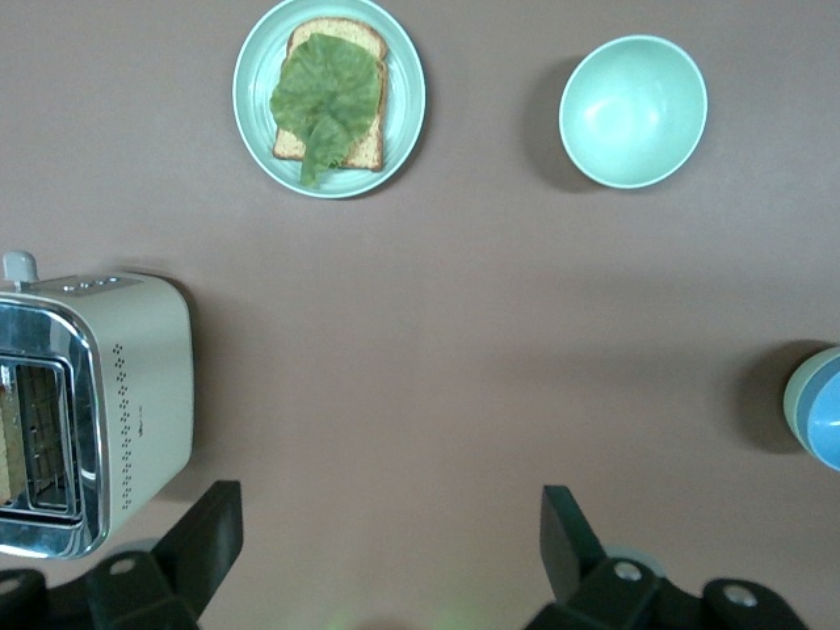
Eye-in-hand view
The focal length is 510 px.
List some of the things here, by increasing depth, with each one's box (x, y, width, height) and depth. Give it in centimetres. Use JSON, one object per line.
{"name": "silver toaster", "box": [0, 252, 194, 306], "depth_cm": 43.6}
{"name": "bread slice", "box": [0, 383, 26, 121], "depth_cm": 45.6}
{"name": "green lettuce leaf", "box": [269, 33, 112, 153], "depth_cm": 50.6}
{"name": "mint green bowl", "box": [559, 34, 148, 155], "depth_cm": 50.8}
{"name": "mint green plate", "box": [232, 0, 195, 198], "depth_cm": 52.0}
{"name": "bread slice", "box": [273, 17, 115, 155], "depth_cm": 52.2}

